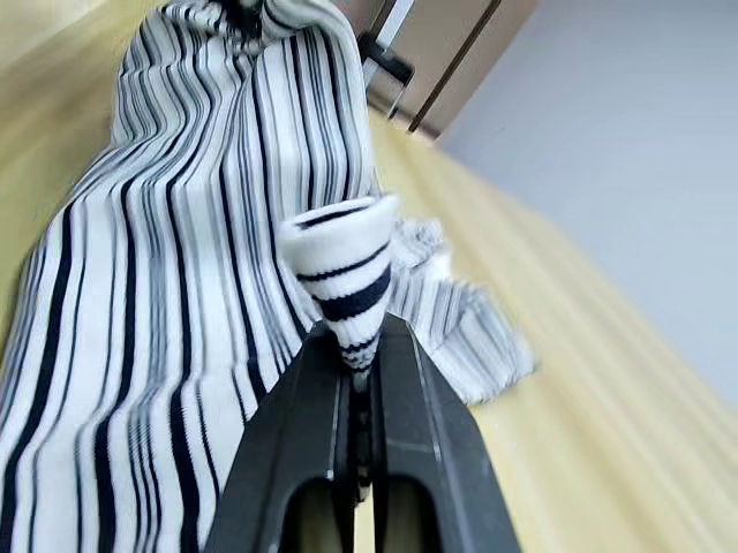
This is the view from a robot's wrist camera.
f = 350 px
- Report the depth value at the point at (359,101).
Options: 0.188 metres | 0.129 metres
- 0.188 metres
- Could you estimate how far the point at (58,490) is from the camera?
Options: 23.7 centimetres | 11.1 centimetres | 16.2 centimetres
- 11.1 centimetres
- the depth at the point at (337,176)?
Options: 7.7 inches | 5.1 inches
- 7.7 inches
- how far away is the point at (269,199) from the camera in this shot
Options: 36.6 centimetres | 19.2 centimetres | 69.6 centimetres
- 19.2 centimetres
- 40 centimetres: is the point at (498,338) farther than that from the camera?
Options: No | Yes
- No
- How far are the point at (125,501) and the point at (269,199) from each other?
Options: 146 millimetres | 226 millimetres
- 146 millimetres
